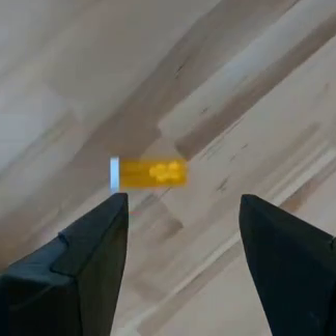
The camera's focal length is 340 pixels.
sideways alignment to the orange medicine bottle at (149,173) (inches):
left by 0.8
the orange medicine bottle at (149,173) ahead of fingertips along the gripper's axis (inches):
6.8
